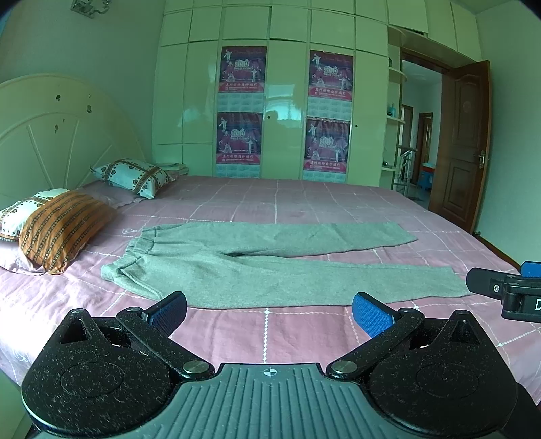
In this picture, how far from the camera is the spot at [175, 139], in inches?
75.5 inches.
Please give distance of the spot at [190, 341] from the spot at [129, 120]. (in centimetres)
167.9 centimetres.
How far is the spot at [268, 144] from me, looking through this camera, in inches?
77.0 inches.
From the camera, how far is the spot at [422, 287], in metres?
0.483 metres.
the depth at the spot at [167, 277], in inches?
19.6 inches.
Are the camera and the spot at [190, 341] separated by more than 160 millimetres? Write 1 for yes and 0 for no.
1
